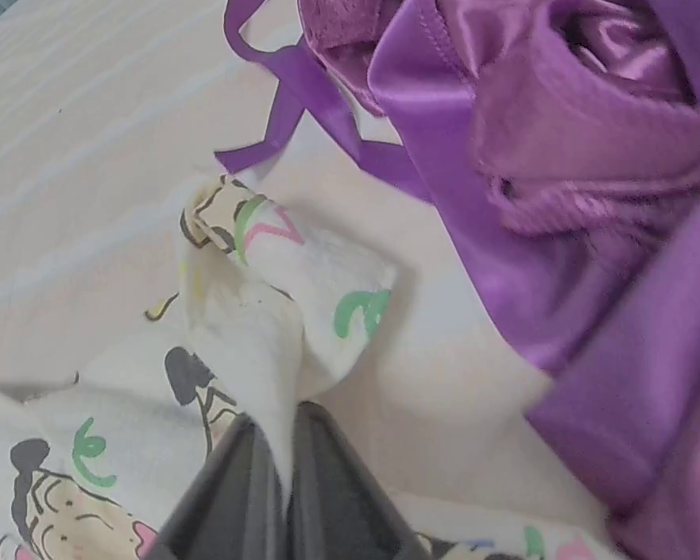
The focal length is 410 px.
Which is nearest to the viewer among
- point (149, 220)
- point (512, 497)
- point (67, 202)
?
point (512, 497)

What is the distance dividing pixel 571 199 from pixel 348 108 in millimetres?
87

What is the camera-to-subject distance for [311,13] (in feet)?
0.44

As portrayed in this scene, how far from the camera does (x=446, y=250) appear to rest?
0.12m

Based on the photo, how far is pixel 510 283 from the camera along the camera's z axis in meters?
0.10

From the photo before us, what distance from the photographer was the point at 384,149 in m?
0.13

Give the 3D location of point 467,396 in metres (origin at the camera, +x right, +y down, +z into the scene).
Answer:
(0.028, 0.028, 0.099)

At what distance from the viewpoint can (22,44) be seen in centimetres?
38.0

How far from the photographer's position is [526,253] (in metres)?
0.10

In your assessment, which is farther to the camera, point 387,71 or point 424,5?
point 387,71

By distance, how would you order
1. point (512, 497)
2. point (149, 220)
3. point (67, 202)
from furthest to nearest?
point (67, 202)
point (149, 220)
point (512, 497)

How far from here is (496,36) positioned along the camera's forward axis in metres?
0.10

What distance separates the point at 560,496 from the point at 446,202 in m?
0.08

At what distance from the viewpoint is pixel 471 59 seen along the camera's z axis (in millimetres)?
109

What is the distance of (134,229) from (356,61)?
11.3 centimetres

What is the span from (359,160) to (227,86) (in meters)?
0.09

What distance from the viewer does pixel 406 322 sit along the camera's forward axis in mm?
110

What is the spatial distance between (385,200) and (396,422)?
0.207 ft

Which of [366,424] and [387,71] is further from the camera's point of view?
[387,71]

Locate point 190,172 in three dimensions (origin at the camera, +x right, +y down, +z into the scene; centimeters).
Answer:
(-6.6, -4.3, 15.8)

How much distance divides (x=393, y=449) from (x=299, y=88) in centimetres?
11.9

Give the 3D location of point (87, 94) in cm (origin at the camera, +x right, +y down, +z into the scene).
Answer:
(-18.2, -12.5, 22.9)

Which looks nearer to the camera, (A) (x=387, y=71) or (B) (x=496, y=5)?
(B) (x=496, y=5)
